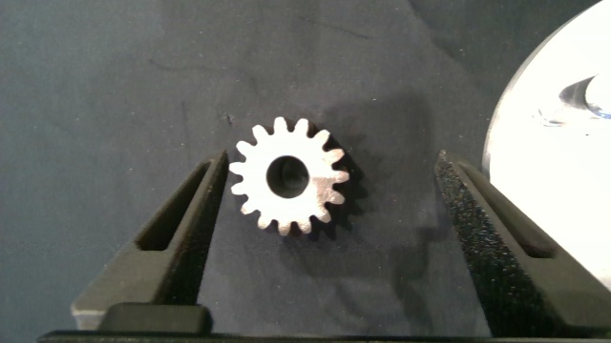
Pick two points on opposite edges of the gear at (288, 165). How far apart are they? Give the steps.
Actual size ≈ 3.8 cm
Opposite edges: (284, 120), (293, 221)
Size in the image = √((293 − 284)² + (221 − 120)²) = 101 px
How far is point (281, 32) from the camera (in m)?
0.127
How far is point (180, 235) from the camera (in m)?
0.080
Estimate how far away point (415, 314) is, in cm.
13.5
